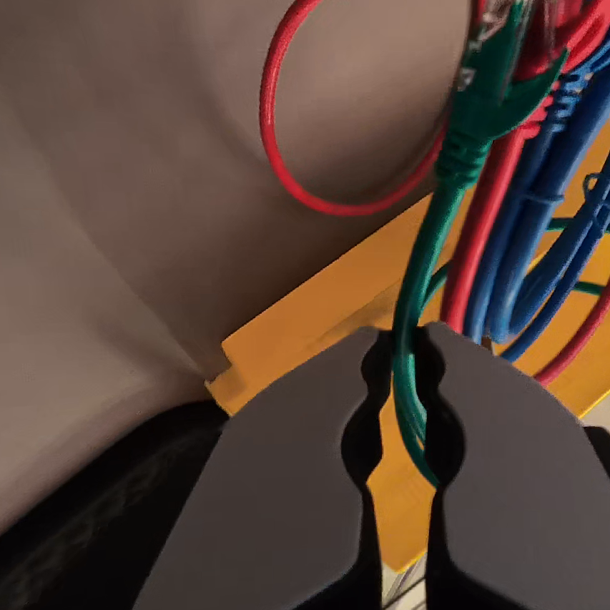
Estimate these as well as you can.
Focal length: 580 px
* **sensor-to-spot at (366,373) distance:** 110 mm
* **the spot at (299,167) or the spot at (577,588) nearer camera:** the spot at (577,588)
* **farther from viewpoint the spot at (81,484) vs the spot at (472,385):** the spot at (81,484)
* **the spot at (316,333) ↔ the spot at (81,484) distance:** 161 mm
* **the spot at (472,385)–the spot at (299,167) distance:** 234 mm
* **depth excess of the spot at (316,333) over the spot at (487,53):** 225 mm
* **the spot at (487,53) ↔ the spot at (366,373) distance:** 58 mm
